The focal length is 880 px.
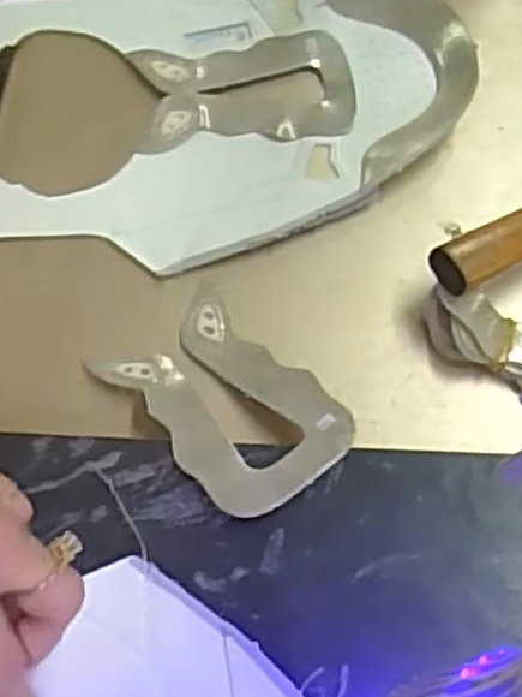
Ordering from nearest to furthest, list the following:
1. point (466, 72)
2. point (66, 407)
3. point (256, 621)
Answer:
point (256, 621) < point (66, 407) < point (466, 72)

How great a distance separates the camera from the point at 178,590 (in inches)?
12.92

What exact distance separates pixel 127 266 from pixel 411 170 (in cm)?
14.3

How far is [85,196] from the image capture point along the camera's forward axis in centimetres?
41.9

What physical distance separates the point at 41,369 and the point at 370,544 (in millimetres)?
158

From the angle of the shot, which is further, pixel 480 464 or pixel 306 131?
pixel 306 131

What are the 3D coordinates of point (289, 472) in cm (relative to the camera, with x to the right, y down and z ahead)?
(1.2, 4.8, 34.5)

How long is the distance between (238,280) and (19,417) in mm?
111

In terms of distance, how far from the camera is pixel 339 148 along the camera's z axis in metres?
0.43

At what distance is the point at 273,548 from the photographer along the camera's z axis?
0.34 meters

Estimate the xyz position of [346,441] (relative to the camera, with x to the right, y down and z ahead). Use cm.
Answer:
(3.5, 3.7, 35.3)

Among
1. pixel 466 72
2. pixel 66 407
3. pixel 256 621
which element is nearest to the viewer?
pixel 256 621

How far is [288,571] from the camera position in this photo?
1.102ft

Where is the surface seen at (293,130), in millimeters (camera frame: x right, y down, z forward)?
(17, -108, 435)

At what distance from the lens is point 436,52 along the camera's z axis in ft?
1.47

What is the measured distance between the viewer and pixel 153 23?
0.45m

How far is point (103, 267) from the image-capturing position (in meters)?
0.41

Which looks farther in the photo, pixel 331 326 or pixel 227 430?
pixel 331 326

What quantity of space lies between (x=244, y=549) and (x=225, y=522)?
0.01m

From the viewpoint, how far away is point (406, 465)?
1.152 feet

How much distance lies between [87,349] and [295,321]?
9.2 cm

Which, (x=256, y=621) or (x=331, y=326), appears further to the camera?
(x=331, y=326)

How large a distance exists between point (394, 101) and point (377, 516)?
0.699 feet
